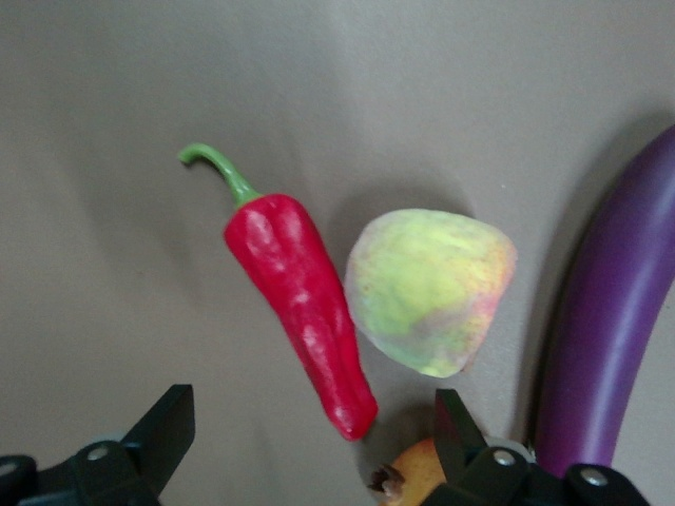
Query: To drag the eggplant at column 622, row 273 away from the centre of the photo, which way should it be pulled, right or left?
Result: Right.
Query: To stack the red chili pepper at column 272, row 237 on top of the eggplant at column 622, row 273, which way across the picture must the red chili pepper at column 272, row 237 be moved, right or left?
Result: Right.
